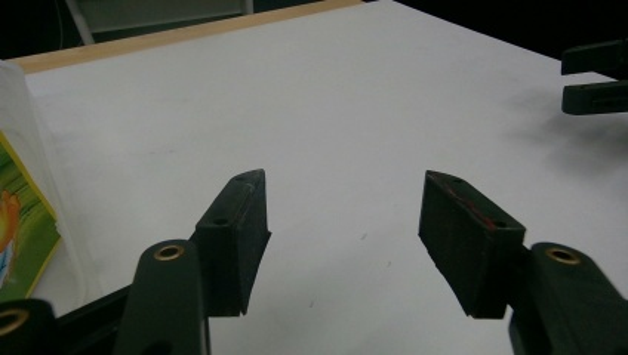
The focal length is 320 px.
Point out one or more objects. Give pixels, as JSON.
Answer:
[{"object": "pouch", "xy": [22, 228]}]

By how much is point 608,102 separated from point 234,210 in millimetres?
285

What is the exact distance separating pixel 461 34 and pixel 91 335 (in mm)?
515

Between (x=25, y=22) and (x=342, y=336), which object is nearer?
(x=342, y=336)

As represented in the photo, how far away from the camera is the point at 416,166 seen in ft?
0.799

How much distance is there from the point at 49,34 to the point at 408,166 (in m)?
1.663

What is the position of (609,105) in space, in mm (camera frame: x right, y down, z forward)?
(216, -52, 232)

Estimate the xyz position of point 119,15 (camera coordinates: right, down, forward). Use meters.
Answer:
(-0.818, -0.685, 1.345)

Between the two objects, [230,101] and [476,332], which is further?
[230,101]

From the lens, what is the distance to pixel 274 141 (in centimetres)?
25.3

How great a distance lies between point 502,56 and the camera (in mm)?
402

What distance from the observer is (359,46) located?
0.396m

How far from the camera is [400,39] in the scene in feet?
1.387

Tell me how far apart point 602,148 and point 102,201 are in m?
0.391

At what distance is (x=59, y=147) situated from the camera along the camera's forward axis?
0.233 meters

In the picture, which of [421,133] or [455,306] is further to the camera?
[421,133]

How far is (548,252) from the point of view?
0.220 feet

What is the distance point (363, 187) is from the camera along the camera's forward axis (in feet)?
0.736
